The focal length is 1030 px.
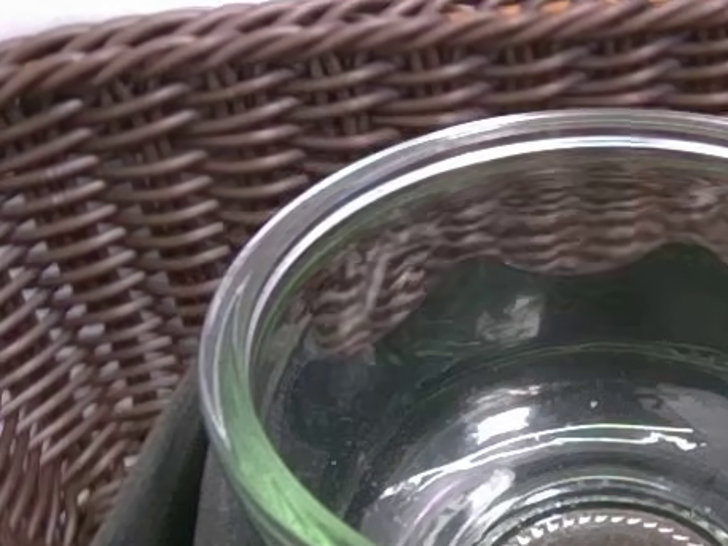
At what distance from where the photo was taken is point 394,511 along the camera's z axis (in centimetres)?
12.7

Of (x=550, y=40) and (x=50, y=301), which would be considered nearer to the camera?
(x=550, y=40)

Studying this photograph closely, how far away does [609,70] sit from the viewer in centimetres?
21.5

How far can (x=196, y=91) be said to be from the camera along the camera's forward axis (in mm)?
211

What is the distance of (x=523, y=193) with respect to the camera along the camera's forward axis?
12.5cm

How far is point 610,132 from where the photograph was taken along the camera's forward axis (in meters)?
0.12

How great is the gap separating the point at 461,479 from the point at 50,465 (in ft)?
0.44

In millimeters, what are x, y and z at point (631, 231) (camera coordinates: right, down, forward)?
(34, -5, 126)

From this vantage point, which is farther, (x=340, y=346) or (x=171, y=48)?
(x=171, y=48)

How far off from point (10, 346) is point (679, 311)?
0.15 meters

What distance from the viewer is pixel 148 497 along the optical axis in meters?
0.10

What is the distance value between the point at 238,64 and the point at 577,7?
67mm

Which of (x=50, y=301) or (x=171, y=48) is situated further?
(x=50, y=301)

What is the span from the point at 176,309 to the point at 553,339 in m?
0.13

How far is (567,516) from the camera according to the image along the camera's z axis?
13.0 centimetres

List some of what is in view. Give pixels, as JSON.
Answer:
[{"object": "glass bowl", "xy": [623, 440]}]

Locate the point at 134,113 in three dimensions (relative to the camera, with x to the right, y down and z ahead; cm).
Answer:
(-4.3, -3.0, 21.0)

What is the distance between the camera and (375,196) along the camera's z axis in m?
0.12
